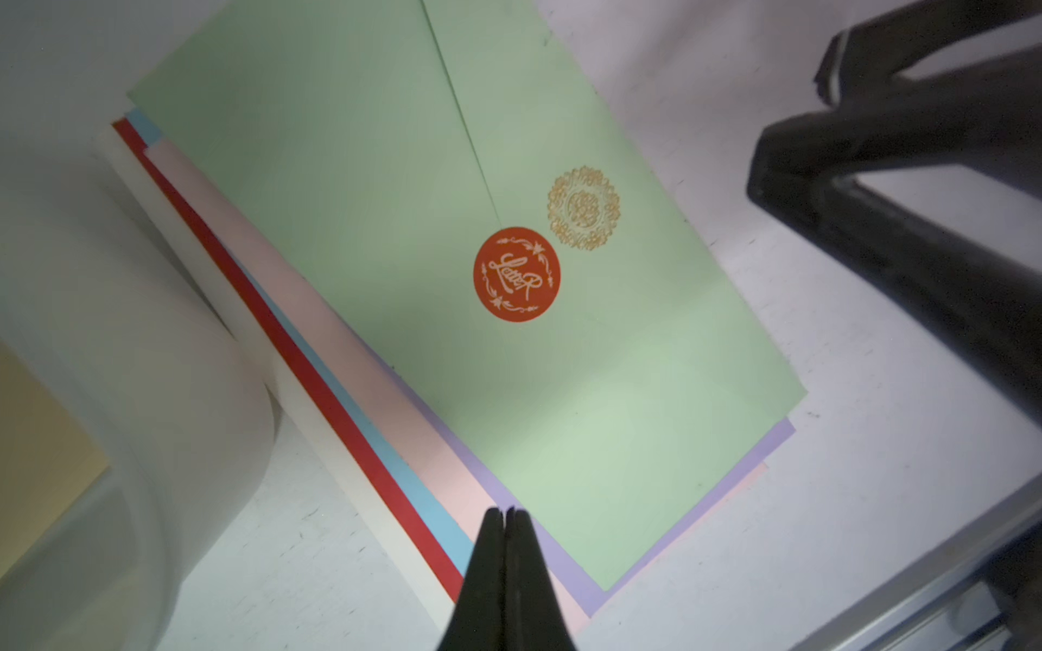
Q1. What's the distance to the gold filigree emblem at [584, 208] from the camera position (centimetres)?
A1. About 13.2 cm.

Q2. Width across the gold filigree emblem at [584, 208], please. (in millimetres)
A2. About 27 mm.

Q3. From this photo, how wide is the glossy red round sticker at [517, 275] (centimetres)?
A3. About 3.2 cm.

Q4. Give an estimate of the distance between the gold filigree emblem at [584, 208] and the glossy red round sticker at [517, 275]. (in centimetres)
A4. About 3.3 cm.

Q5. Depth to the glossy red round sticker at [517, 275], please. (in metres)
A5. About 0.134 m.

